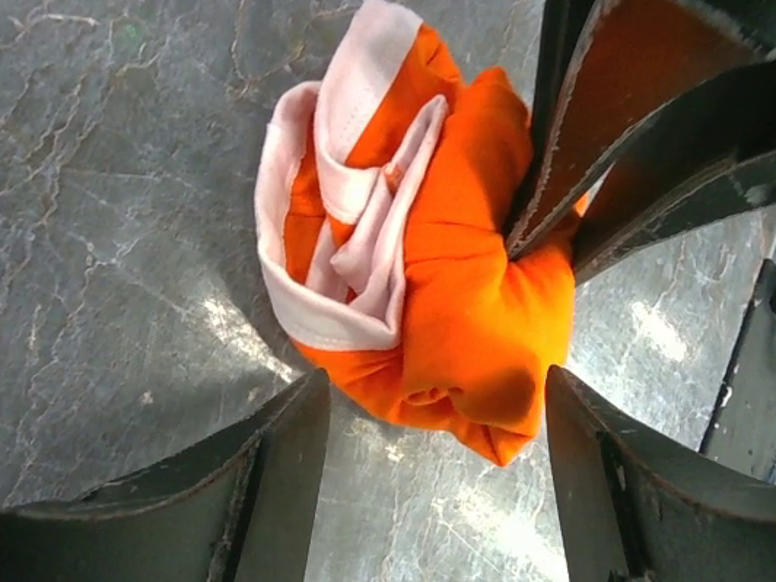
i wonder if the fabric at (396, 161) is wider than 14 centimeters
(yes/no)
No.
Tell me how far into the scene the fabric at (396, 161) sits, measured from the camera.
Somewhere near 15.9 centimeters.
